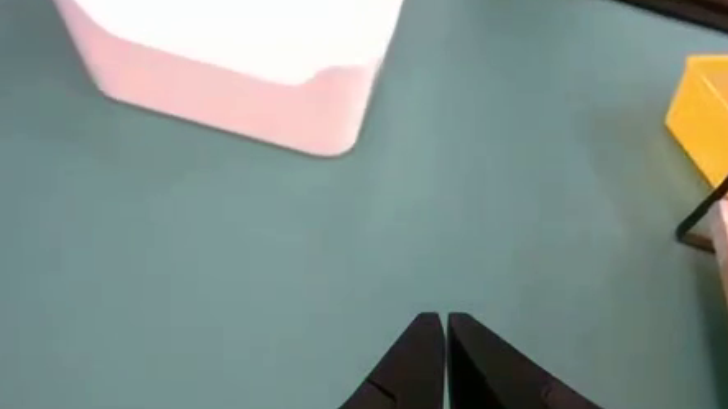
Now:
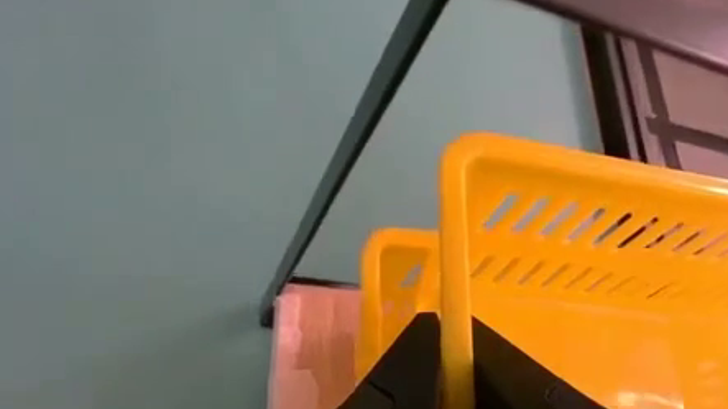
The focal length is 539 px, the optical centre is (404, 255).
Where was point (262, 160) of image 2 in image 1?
[664, 164]
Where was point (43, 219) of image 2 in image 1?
[571, 175]
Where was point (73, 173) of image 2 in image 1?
[578, 158]
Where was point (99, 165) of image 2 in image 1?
[588, 156]
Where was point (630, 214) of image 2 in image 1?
out of view
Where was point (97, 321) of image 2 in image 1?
[605, 222]
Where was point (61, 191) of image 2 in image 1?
[576, 165]
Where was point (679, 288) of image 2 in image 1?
out of view
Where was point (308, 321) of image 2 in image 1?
out of view
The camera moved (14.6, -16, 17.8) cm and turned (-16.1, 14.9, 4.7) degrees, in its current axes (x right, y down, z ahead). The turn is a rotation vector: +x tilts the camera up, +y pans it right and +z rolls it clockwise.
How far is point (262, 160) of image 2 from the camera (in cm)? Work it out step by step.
Same point in image 1: (664, 164)
Lens distortion: small
Corrected for the turn = (664, 164) rotated by (16.1, -14.9, -4.7) degrees = (508, -5)
Parallax in x = 508 - 262 = 246 px
Pixels from centre = 508 - 404 = 104 px
Depth = (focal length * move right - pixels from centre * move ahead) / parallax = (539 * 14.6 - 104 * 17.8) / 246 = (7869.4 - 1851.2) / 246 = 6018.2 / 246 = 24.5 cm
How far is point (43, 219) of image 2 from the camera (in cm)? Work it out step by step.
Same point in image 1: (571, 175)
Lens distortion: small
Corrected for the turn = (571, 175) rotated by (16.1, -14.9, -4.7) degrees = (419, 7)
Parallax in x = 419 - 43 = 376 px
Pixels from centre = 419 - 404 = 15 px
Depth = (focal length * move right - pixels from centre * move ahead) / parallax = (539 * 14.6 - 15 * 17.8) / 376 = (7869.4 - 267) / 376 = 7602.4 / 376 = 20.2 cm
